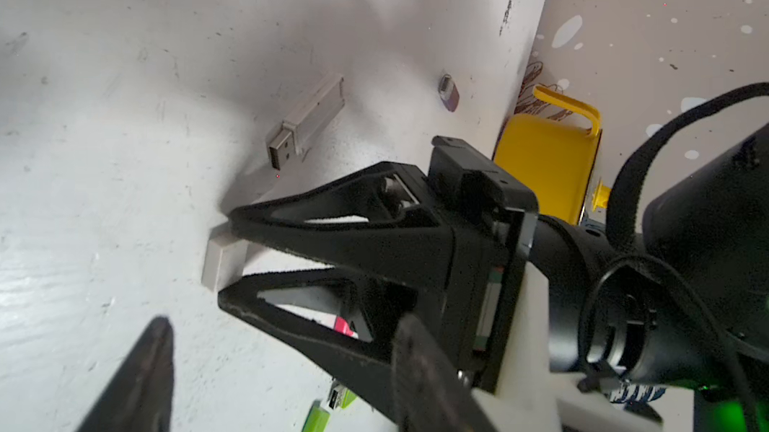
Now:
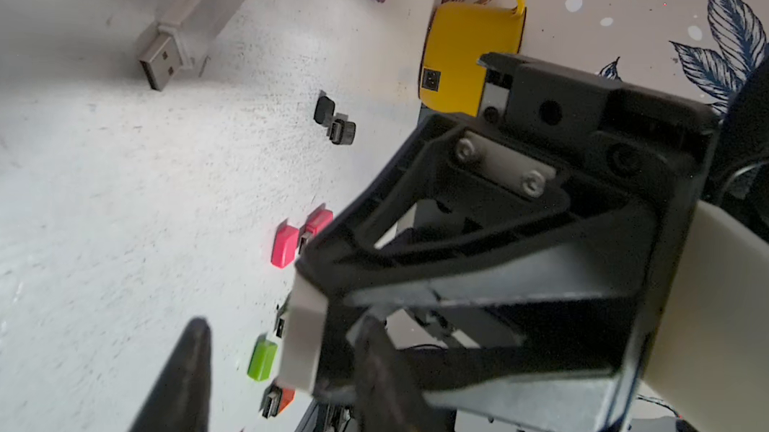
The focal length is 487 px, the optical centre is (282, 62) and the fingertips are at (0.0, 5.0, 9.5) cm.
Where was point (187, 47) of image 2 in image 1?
[300, 140]
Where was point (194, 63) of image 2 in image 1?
[302, 151]
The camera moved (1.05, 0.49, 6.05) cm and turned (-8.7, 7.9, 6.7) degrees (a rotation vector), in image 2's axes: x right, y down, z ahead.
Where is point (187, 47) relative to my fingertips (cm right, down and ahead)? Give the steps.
In image 1: (300, 140)
Lens distortion: small
With the camera's turn undone = (300, 140) rotated by (8.7, -7.9, -6.7) degrees = (238, 67)
Parallax in x = 238 − 187 = 51 px
Pixels from centre = 238 − 282 = -44 px
Depth = (focal length × move right − pixels from centre × move ahead) ÷ parallax = (487 × 1.05 − (-44) × 6.05) ÷ 51 = (511.35 − (-266.2)) ÷ 51 = 777.55 ÷ 51 = 15.2 cm
Right of the camera = (x − centre x) × depth ÷ focal length = (187 − 282) × 15.2 ÷ 487 = -3.0 cm
Down from the camera = (y − centre y) × depth ÷ focal length = (47 − 62) × 15.2 ÷ 487 = -0.5 cm
Offset = (right, down, depth) − fingertips = (-3.0, -0.5, 15.2) − (0.0, 5.0, 9.5) = (-3.0, -5.5, 5.7) cm
Between the fingers? no
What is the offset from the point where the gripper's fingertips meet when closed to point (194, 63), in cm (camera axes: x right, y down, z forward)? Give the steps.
In image 1: (302, 151)
Lens distortion: small
With the camera's turn undone = (302, 151) rotated by (8.7, -7.9, -6.7) degrees = (241, 77)
Parallax in x = 241 − 194 = 47 px
Pixels from centre = 241 − 282 = -41 px
Depth = (focal length × move right − pixels from centre × move ahead) ÷ parallax = (487 × 1.05 − (-41) × 6.05) ÷ 47 = (511.35 − (-248.05)) ÷ 47 = 759.4 ÷ 47 = 16.2 cm
Right of the camera = (x − centre x) × depth ÷ focal length = (194 − 282) × 16.2 ÷ 487 = -2.9 cm
Down from the camera = (y − centre y) × depth ÷ focal length = (63 − 62) × 16.2 ÷ 487 = 0.0 cm
Offset = (right, down, depth) − fingertips = (-2.9, 0.0, 16.2) − (0.0, 5.0, 9.5) = (-2.9, -5.0, 6.7) cm
Between the fingers? no
